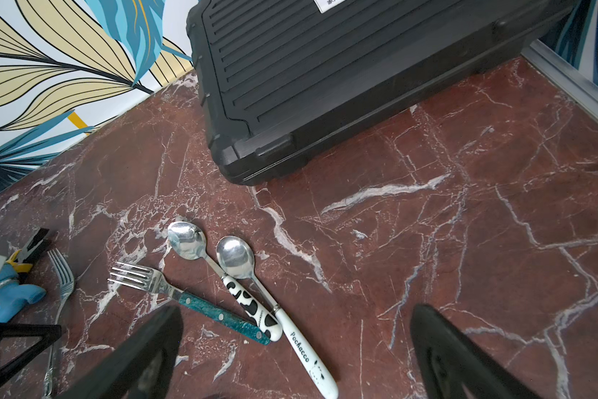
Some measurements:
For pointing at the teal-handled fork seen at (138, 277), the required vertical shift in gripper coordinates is down.
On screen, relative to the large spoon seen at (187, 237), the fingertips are lower.
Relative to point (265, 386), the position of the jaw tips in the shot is higher.
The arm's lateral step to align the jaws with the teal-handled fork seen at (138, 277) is 20 cm to the left.
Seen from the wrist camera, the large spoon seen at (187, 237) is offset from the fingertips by 13 cm to the left.
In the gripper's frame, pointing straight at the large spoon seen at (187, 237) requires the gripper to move down.
